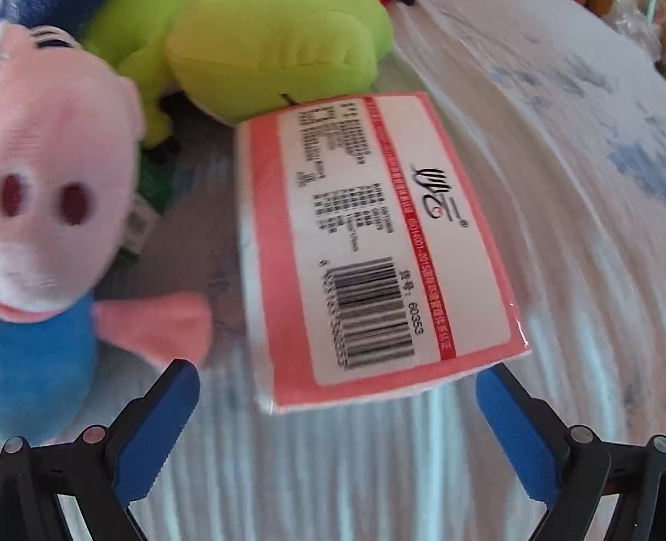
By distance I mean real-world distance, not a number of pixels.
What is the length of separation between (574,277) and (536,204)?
0.050 m

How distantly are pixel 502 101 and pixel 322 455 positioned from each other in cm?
26.2

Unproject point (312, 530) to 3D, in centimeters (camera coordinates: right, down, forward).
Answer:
(-1.0, 12.4, 12.5)

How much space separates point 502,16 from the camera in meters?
0.265

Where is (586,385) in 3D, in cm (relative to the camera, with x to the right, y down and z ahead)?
(13.4, 6.2, 13.4)

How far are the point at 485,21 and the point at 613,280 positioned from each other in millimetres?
292

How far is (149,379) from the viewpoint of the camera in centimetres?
16.0

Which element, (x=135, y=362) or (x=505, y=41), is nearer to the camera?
(x=135, y=362)

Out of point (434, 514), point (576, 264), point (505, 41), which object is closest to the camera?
point (434, 514)

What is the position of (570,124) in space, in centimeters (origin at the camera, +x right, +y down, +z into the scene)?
(18.9, -11.5, 19.9)

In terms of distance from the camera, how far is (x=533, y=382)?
0.458 ft

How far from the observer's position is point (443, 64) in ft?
0.746

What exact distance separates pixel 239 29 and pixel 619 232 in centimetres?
25.3

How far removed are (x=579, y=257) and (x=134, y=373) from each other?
266 millimetres

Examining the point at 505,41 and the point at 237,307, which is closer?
the point at 237,307

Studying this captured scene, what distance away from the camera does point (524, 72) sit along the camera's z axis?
0.733ft

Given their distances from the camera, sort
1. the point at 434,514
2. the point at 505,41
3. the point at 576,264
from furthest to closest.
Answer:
the point at 505,41
the point at 576,264
the point at 434,514

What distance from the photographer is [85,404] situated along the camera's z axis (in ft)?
0.509

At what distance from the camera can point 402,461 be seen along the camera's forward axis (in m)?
0.135

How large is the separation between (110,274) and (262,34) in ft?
0.552

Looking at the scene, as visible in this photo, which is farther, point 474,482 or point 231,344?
point 231,344

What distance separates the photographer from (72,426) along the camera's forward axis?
14.9 cm

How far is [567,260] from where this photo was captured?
6.32 inches
